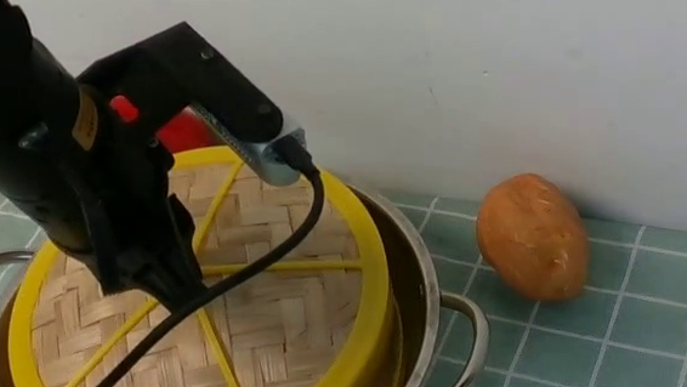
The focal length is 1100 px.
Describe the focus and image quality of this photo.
The photo is slightly soft and low in detail, but the main objects are clear enough to make out.
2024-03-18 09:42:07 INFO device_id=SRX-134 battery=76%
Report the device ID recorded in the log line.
The device ID in the log line is SRX-134.
Determine whether the pot located at column 435, row 312 is located at a distance greater than 100 cm from the camera. Answer yes or no.
No
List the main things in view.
Black robot gripper with cable, yellow-rimmed woven lid, metal pot, brown potato-like object, green tiles, pale wall
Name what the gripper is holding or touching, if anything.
The yellow-rimmed woven lid, it appears
